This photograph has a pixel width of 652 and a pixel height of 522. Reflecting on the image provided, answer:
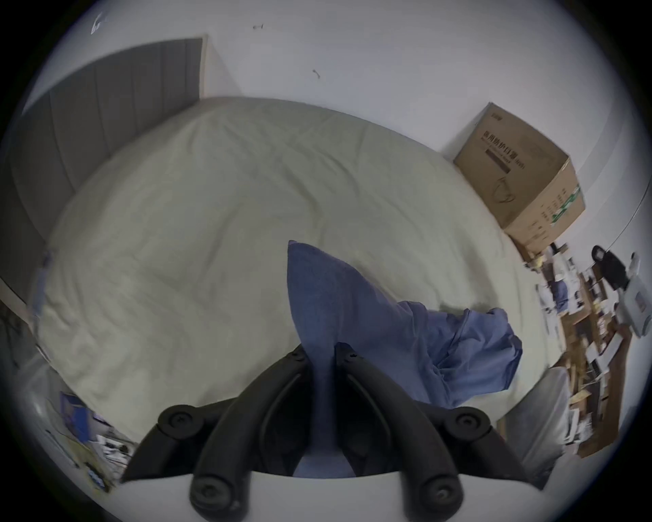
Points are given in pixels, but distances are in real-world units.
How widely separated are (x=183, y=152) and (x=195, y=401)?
49.1 cm

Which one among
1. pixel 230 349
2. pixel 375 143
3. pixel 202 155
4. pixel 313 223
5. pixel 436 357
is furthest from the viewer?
pixel 375 143

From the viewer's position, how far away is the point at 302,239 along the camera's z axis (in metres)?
0.276

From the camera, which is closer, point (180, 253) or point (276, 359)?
point (276, 359)

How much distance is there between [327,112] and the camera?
27.98 inches

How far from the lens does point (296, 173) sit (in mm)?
363

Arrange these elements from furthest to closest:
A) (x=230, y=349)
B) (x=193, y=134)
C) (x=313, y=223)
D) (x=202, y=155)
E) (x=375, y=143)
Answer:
(x=375, y=143)
(x=193, y=134)
(x=202, y=155)
(x=313, y=223)
(x=230, y=349)

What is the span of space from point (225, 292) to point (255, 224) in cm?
11.0

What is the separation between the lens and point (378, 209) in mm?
366

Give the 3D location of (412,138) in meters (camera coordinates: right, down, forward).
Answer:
(0.484, -0.697, 0.874)

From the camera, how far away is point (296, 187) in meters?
0.337

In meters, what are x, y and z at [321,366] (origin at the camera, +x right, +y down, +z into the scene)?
(-0.003, 0.055, 0.091)

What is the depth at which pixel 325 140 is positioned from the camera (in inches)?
19.38

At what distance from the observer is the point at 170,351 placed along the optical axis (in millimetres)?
151

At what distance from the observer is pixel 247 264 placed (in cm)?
23.3

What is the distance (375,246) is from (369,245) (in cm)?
1.1

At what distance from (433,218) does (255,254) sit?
1.336 ft

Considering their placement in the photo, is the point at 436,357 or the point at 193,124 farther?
the point at 193,124

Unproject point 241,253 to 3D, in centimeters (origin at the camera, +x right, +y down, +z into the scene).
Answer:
(-11.2, -1.1, 23.9)

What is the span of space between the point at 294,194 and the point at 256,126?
35.3 centimetres

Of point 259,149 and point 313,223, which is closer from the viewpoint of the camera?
point 313,223

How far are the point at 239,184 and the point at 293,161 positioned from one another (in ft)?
0.461

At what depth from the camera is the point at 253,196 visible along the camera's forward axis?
299 millimetres
